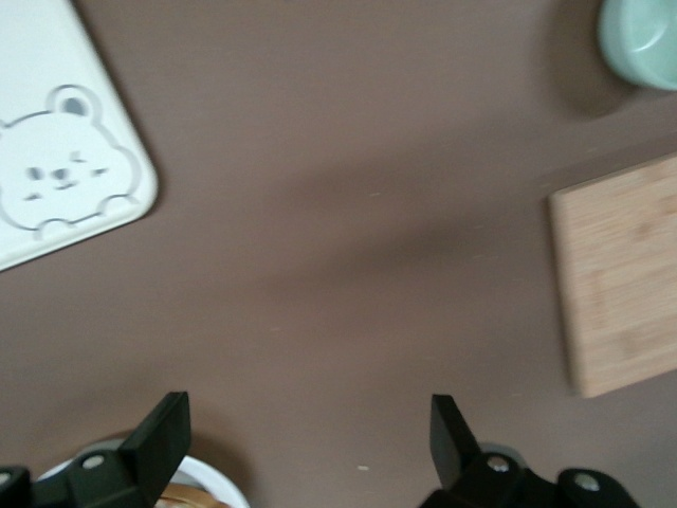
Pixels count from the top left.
Distance of the wooden cutting board at 617,219 from the gripper fingertips?
14.8 in.
Checking alignment with the blue bowl at 638,29: does the arm go left or right?
Right.
How far up or down in the gripper frame must the TCP shift to be aligned with the blue bowl at 638,29?
Up 9.1 in.
Distance from the jaw tips to the blue bowl at 638,29 along the approach axis?
8.3 in.
